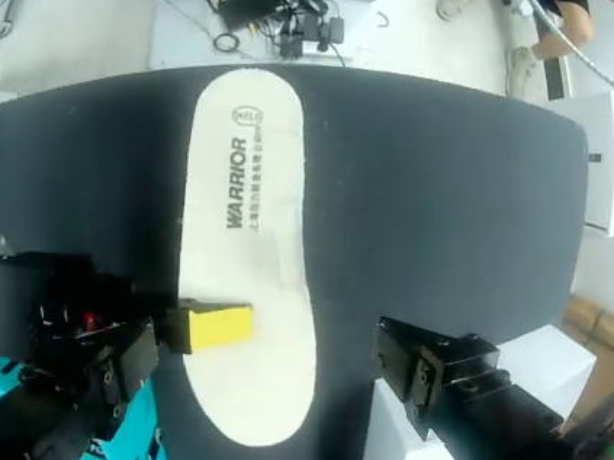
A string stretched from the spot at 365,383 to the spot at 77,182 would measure 46.6cm.
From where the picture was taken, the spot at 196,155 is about 16.3cm away.
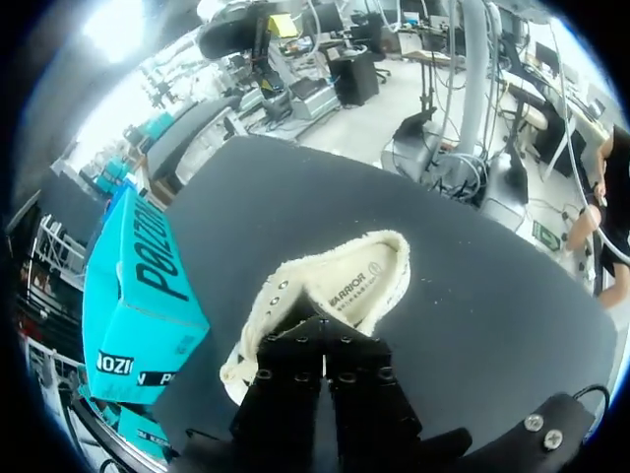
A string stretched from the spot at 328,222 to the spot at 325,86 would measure 179.0cm.
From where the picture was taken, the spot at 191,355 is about 25.1cm away.
